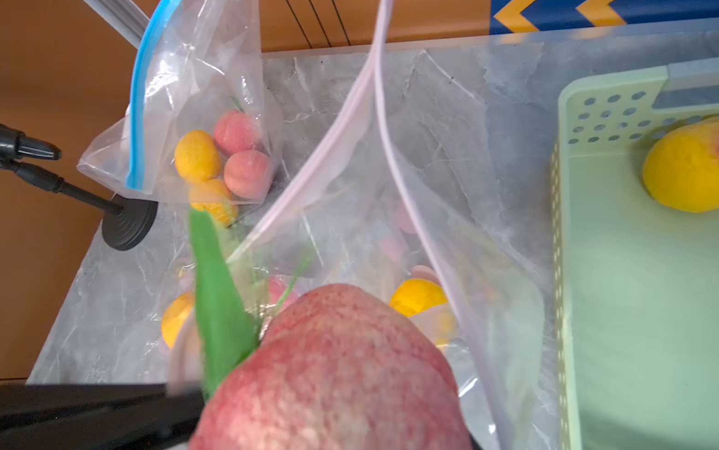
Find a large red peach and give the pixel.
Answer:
(338, 399)

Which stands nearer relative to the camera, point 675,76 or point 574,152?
point 675,76

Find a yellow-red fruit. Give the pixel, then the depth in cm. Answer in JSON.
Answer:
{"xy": [708, 163], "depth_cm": 23.6}

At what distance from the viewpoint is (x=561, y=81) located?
1.142ft

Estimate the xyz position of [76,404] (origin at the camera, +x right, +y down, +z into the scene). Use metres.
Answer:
(-0.078, 0.046, 0.079)

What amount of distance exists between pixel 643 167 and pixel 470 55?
21.5cm

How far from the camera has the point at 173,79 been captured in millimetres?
291

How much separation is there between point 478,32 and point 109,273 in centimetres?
64.9

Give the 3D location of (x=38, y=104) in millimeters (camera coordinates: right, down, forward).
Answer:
(-515, -180, 473)

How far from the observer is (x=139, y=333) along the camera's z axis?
16.70 inches

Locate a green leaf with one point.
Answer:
(219, 316)

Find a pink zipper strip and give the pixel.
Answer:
(367, 86)

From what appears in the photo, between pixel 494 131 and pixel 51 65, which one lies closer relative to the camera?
pixel 494 131

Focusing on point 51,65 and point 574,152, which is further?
point 51,65

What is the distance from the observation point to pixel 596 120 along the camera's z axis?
0.276 m

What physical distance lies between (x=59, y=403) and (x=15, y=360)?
0.665m

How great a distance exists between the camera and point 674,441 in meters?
0.229

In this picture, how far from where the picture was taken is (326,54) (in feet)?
1.612

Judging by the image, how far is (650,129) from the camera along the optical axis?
0.278 meters

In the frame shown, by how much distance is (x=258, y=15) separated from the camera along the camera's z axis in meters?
0.300

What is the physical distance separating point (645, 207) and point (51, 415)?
0.388 metres

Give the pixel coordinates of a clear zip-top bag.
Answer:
[480,276]

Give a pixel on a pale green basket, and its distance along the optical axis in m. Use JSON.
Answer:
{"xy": [675, 350], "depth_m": 0.245}
